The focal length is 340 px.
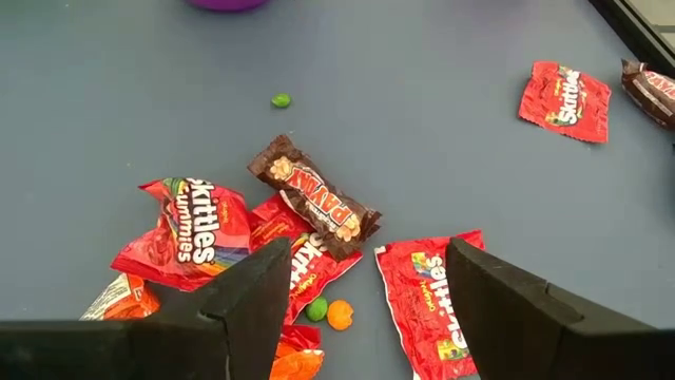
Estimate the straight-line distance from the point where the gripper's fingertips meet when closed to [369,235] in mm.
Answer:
110

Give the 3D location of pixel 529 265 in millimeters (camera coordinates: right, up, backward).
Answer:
(129, -50, -229)

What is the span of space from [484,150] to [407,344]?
0.552ft

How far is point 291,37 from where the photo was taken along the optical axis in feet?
1.10

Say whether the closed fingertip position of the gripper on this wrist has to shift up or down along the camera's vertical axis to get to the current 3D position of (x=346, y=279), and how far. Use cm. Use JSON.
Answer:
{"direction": "down", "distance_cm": 3.7}

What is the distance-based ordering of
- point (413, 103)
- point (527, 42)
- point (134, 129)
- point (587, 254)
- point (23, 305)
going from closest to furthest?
point (23, 305) → point (587, 254) → point (134, 129) → point (413, 103) → point (527, 42)

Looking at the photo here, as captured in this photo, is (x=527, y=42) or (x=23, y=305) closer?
(x=23, y=305)

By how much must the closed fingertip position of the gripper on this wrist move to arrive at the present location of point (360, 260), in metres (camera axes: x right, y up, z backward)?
(0.003, -0.026, -0.113)

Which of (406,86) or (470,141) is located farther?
(406,86)

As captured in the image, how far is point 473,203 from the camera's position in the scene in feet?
0.82

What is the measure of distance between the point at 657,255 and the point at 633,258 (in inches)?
0.75

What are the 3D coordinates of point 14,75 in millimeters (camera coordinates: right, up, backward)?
(-276, 99, -287)

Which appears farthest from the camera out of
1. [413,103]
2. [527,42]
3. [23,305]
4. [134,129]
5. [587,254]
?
[527,42]

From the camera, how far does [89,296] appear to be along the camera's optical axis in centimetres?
20.0

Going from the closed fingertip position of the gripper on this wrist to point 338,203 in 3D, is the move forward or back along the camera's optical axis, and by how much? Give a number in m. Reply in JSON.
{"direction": "forward", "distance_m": 0.107}

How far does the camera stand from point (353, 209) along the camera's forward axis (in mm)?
217

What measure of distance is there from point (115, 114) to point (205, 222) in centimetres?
14.8

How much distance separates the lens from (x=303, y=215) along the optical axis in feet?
0.72

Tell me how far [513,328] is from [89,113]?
324mm

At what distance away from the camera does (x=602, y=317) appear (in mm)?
61

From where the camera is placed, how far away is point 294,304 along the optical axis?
0.651 feet

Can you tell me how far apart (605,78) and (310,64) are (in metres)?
0.29

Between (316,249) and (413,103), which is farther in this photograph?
(413,103)

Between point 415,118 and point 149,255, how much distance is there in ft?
0.73

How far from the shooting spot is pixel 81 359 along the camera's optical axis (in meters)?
0.04

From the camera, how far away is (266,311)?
0.08 metres

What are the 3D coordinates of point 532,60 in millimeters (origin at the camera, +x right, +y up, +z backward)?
(196, 133, -344)
